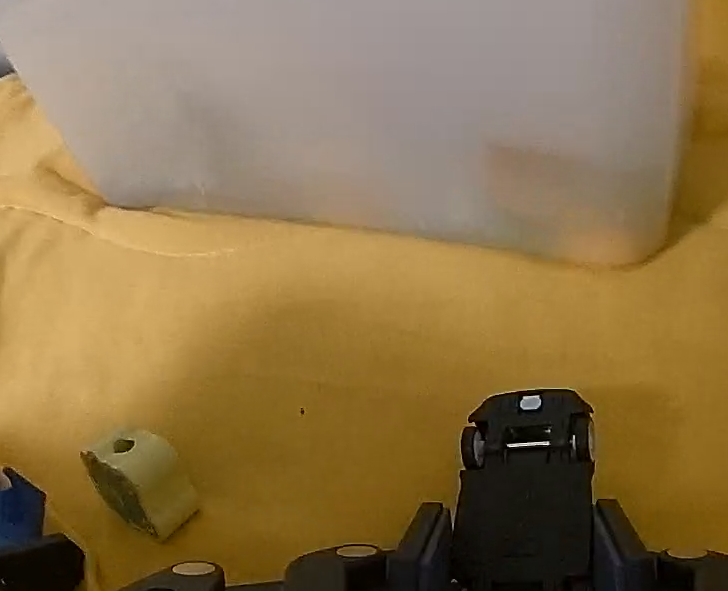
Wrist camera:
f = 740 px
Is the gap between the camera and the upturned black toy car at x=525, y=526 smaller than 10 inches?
Yes.
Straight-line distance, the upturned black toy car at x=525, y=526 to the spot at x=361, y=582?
1.8 inches.
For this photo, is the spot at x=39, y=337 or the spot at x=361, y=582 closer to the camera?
The spot at x=361, y=582.
